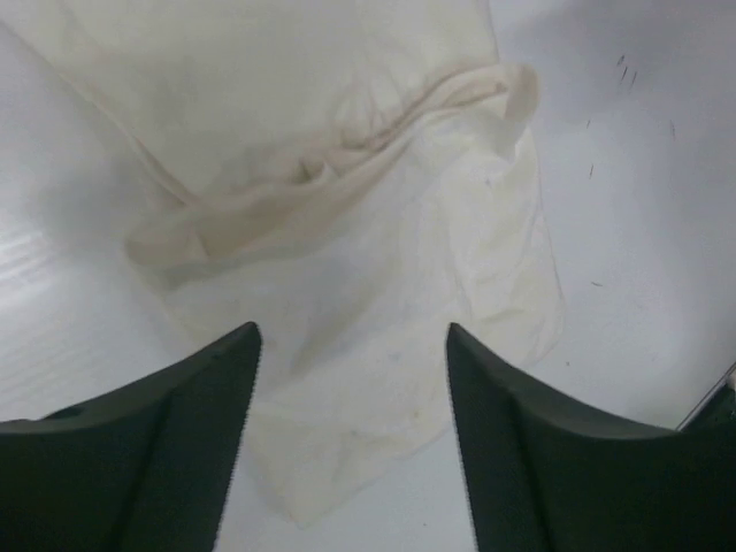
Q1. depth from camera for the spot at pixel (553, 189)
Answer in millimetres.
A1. The depth is 333 mm.

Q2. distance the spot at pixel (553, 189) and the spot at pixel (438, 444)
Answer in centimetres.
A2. They're about 20.4 cm apart.

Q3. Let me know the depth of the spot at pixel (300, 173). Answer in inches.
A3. I'd say 9.0 in.

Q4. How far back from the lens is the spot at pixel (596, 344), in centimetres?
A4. I'd say 39.8 cm.

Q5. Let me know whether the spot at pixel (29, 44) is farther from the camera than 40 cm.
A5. No.

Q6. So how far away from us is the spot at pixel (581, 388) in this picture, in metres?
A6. The spot at pixel (581, 388) sits about 0.397 m away.

